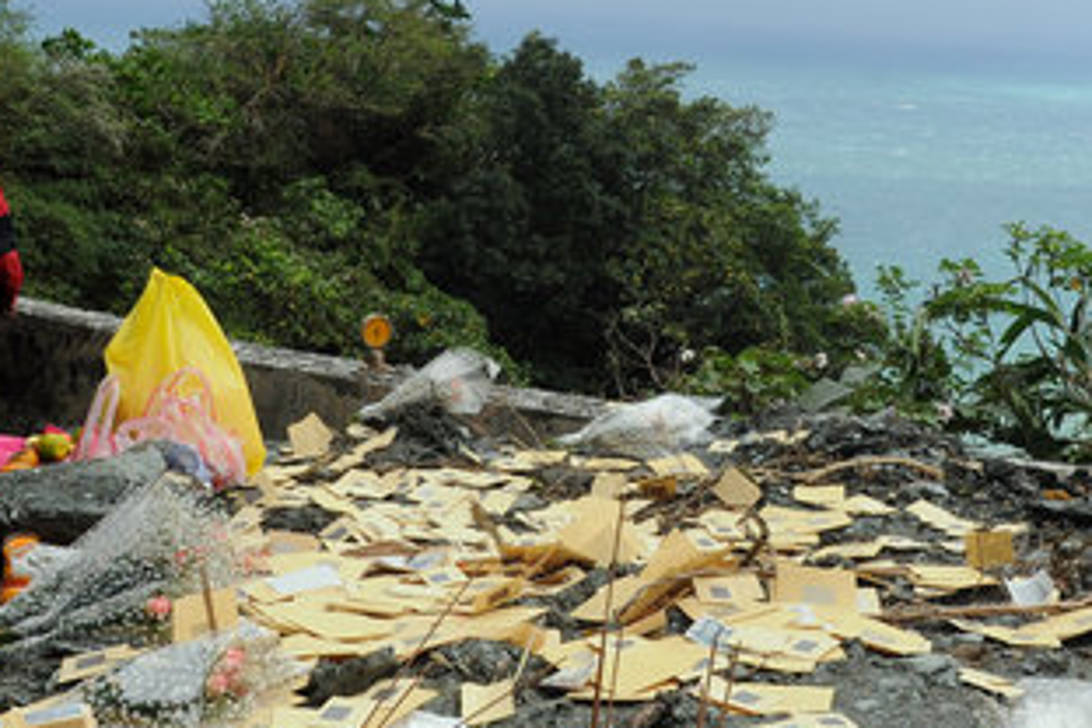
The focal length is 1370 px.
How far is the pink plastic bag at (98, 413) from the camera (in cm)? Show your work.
Opposite edges: (110, 374), (90, 459)
Physical span ≈ 26.6 cm
Span in the image = √((110 − 90)² + (459 − 374)²) = 87 px
Distance from the camera = focal length × physical span / span in the image = 1370 × 26.6 / 87 = 418.9 cm
